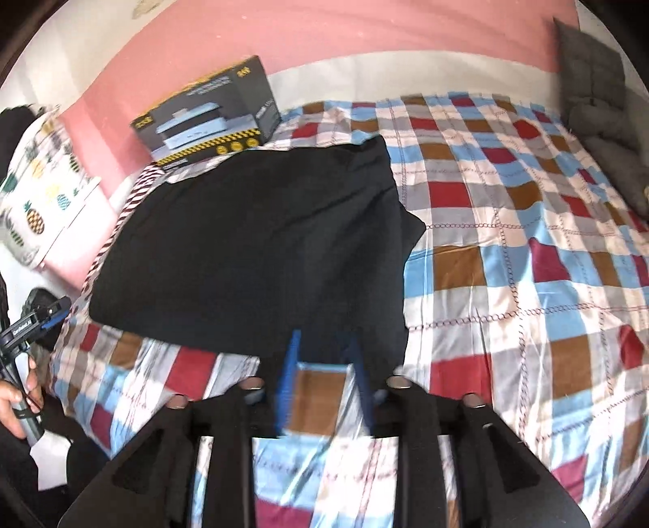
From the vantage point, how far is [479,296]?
0.819ft

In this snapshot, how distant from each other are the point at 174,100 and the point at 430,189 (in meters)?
0.67

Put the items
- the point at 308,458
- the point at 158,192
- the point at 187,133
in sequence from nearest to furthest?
the point at 308,458 < the point at 158,192 < the point at 187,133

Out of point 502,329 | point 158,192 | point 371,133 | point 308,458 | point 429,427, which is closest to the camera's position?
point 429,427

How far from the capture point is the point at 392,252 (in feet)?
0.72

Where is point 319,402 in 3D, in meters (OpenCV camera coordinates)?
(-0.004, 0.128, 0.225)

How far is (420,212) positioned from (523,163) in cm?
29.7

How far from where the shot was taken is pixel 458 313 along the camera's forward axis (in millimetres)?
245

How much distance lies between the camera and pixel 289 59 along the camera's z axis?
549mm

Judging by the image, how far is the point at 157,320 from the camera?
0.866ft

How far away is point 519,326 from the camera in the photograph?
0.701ft

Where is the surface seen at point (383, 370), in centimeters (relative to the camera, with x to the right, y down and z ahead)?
(2.1, 3.4, 8.1)

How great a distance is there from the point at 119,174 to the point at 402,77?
1375 mm

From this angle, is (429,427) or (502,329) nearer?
(429,427)

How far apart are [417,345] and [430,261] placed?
4.37 inches

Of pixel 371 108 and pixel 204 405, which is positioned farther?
pixel 371 108

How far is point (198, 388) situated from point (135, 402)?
124 millimetres

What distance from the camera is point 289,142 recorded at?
1.854ft

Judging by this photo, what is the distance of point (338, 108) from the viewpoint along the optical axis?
1.974 ft

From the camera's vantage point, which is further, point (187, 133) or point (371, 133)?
point (187, 133)

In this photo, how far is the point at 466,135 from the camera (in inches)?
18.13

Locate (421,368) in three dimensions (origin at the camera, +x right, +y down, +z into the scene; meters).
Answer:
(0.098, 0.095, 0.223)

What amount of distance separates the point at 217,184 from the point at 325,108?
0.49 metres
